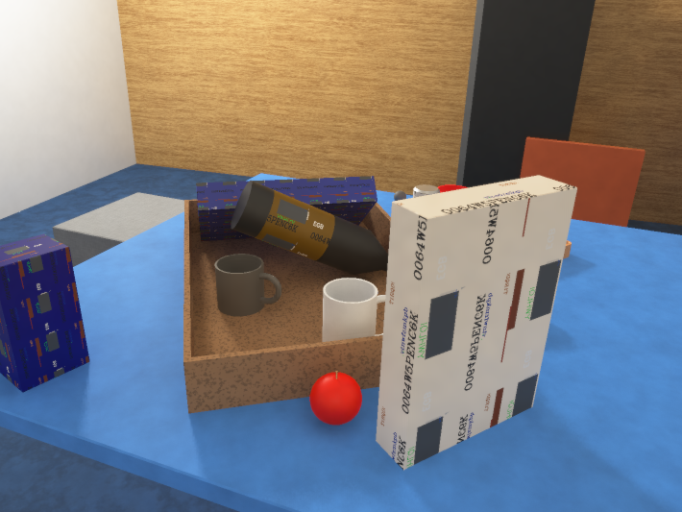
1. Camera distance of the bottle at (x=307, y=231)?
roughly 0.951 m
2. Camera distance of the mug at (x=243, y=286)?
roughly 0.887 m
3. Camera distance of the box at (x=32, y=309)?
roughly 0.706 m
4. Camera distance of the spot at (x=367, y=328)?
roughly 0.758 m
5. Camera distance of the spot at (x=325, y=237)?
roughly 0.963 m
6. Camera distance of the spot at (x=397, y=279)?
roughly 0.559 m
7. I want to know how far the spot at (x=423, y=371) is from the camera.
roughly 0.576 m
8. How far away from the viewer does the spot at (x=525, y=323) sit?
roughly 0.644 m
